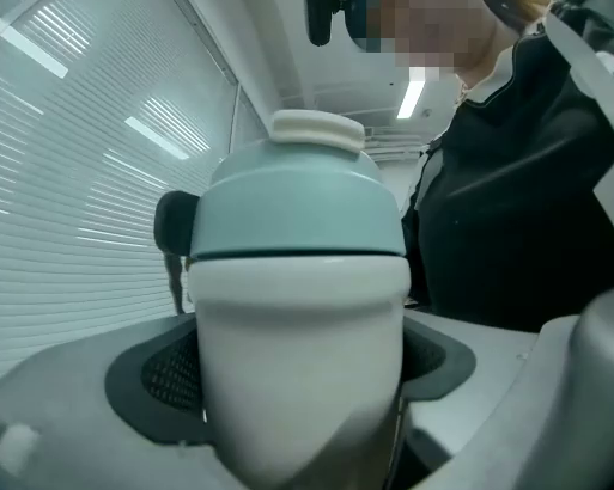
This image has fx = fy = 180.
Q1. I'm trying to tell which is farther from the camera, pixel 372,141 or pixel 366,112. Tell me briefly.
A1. Of the pair pixel 372,141 and pixel 366,112, the one farther out is pixel 372,141.

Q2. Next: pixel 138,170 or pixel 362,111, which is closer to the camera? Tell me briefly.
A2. Of pixel 138,170 and pixel 362,111, nearest the camera position is pixel 138,170.

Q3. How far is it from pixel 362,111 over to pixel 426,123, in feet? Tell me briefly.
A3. From pixel 362,111 to pixel 426,123 it is 4.3 feet.

